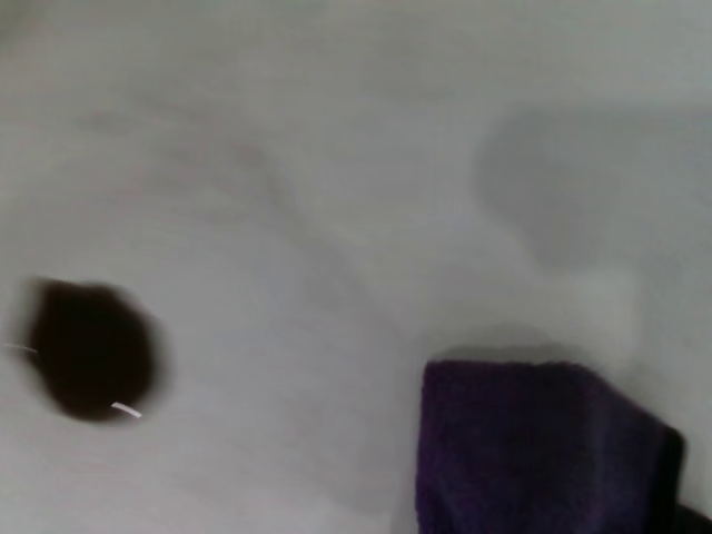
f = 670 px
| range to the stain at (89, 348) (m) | 0.24 |
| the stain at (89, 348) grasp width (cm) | 5 |
